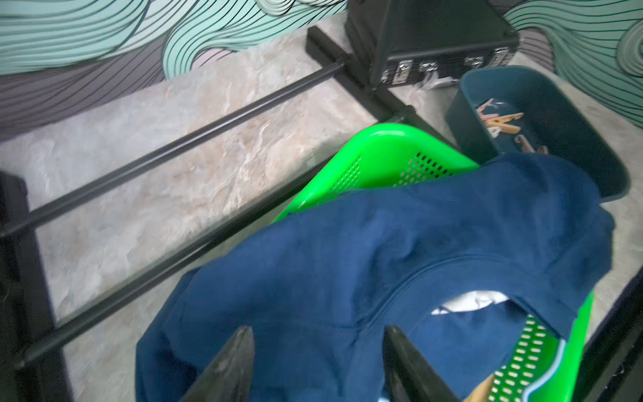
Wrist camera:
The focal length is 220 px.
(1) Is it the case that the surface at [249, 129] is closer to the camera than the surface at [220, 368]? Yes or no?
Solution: no
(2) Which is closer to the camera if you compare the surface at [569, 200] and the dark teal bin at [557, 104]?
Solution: The surface at [569, 200], it seems.
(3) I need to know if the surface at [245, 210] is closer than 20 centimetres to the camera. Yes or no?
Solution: no
